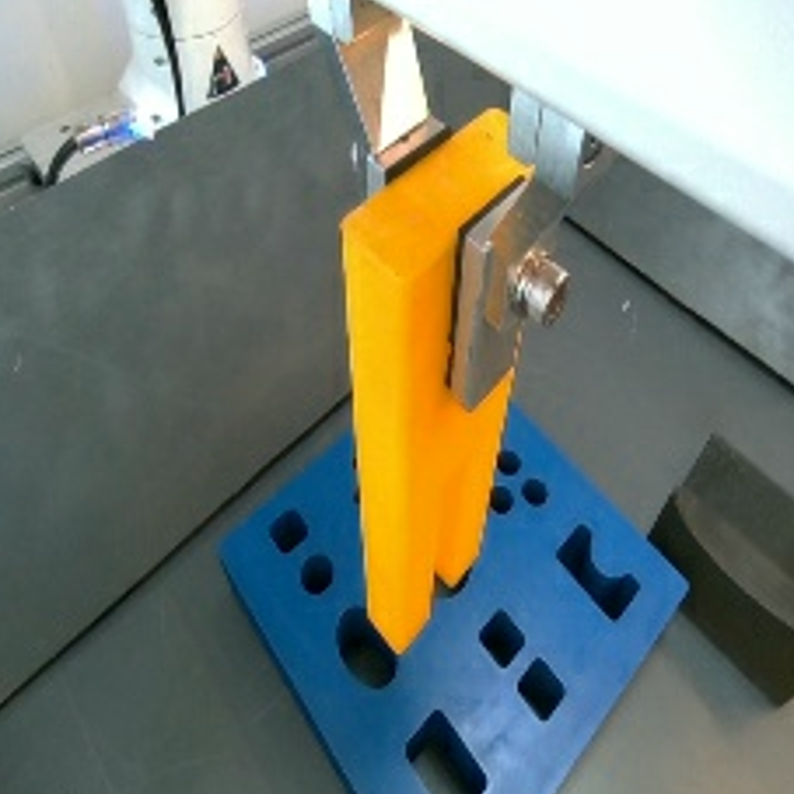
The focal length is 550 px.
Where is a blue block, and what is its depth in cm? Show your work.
Position in the image: (456, 662)
Endpoints: (326, 740), (597, 492)
Apparent size = sqrt((597 - 326)^2 + (740 - 492)^2) = 367 px
Physical size: about 22.7 cm
Distance from the camera = focal length * physical size / apparent size = 550 * 22.7 / 367 = 34.0 cm
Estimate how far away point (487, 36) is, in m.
0.081
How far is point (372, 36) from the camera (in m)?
0.117
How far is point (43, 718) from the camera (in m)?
0.365
